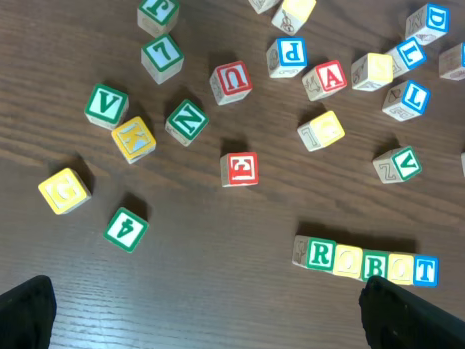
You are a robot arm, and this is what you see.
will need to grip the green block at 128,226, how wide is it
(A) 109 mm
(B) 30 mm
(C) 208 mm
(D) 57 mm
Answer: B
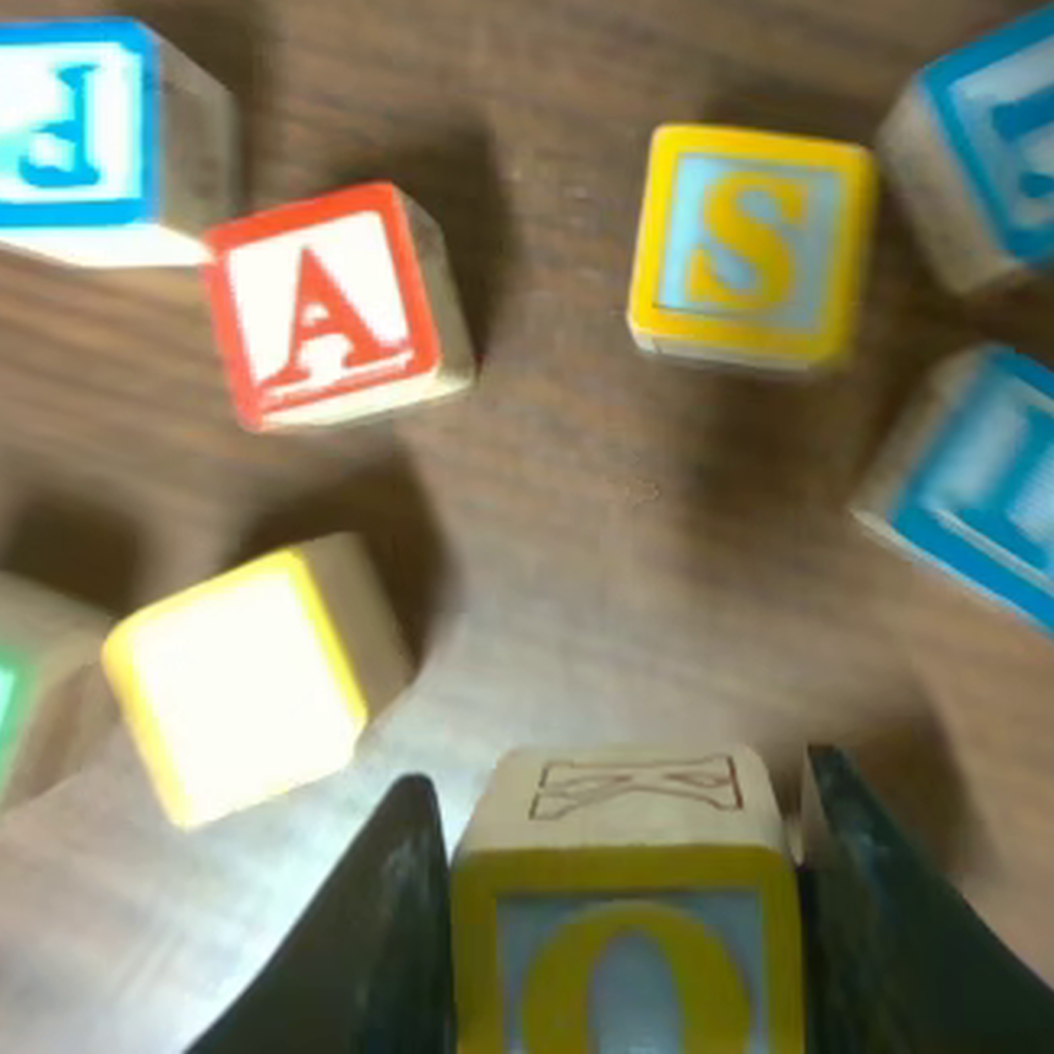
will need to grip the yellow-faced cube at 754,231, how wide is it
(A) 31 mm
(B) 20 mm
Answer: A
